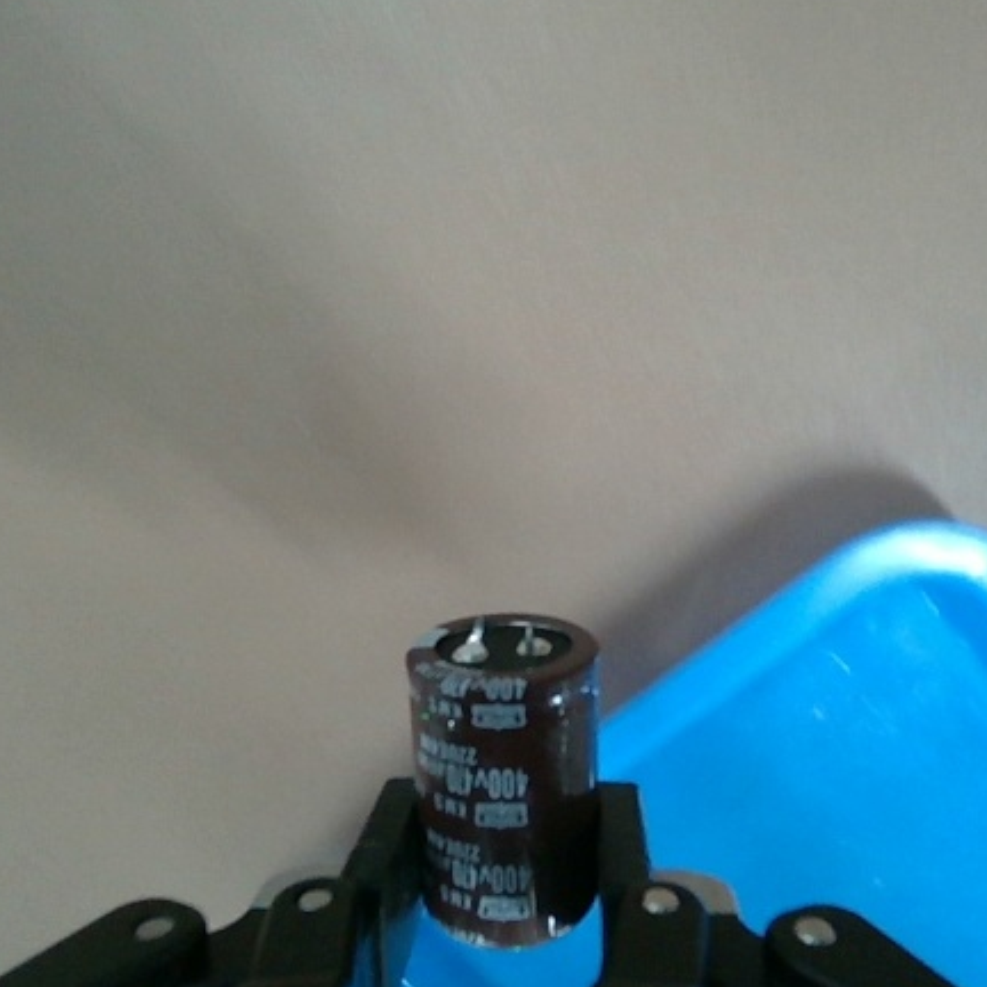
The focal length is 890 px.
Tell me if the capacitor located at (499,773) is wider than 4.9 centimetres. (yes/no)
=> No
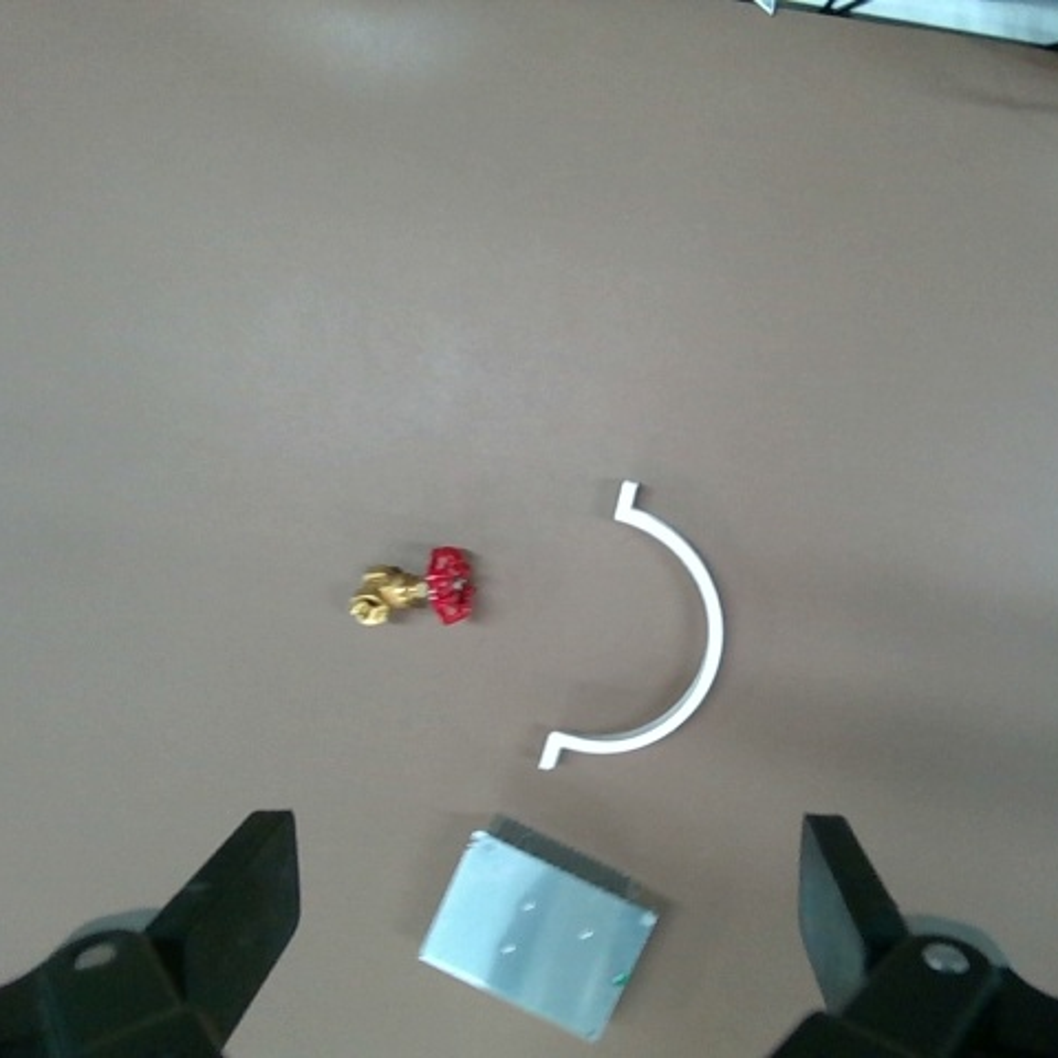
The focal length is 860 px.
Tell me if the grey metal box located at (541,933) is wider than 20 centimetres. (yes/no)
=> No
